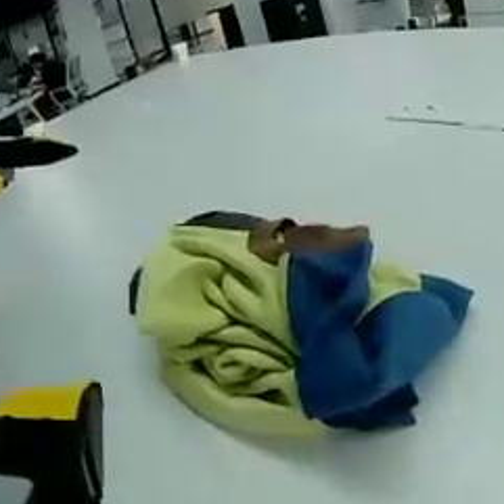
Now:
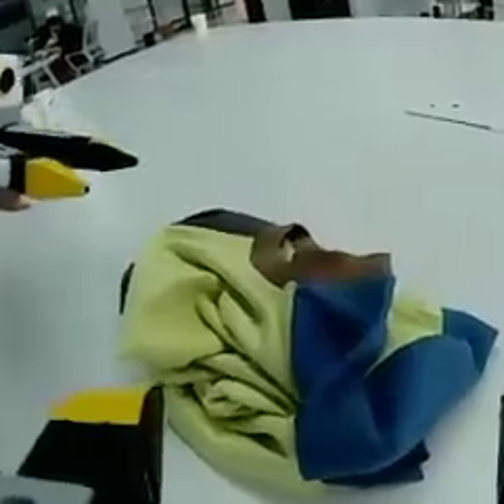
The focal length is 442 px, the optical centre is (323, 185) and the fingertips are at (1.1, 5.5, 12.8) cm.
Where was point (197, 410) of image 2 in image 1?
[208, 381]
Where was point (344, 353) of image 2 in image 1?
[334, 306]
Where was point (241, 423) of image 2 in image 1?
[249, 385]
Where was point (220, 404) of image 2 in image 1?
[230, 369]
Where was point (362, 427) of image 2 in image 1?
[356, 370]
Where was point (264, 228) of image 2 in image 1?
[258, 224]
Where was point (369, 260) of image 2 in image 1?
[350, 233]
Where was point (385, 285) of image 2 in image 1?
[365, 248]
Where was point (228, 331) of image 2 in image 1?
[232, 305]
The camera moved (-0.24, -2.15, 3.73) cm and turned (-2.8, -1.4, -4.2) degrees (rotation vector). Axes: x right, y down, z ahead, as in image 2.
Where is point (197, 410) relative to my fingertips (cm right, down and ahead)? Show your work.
Same point in image 1: (208, 381)
Lens distortion: too large to triangulate
Estimated depth: about 21.4 cm
Right of the camera: about -6.9 cm
Down from the camera: about 12.4 cm
Offset = (right, down, depth) - fingertips = (-6.9, 12.4, 21.4) - (1.1, 5.5, 12.8) = (-8.0, 6.9, 8.6) cm
Between the fingers? no
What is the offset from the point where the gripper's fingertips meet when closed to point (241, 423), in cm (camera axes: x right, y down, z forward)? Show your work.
Same point in image 1: (249, 385)
Lens distortion: too large to triangulate
Estimated depth: about 20.0 cm
Right of the camera: about -4.2 cm
Down from the camera: about 12.2 cm
Offset = (right, down, depth) - fingertips = (-4.2, 12.2, 20.0) - (1.1, 5.5, 12.8) = (-5.3, 6.7, 7.2) cm
Between the fingers? no
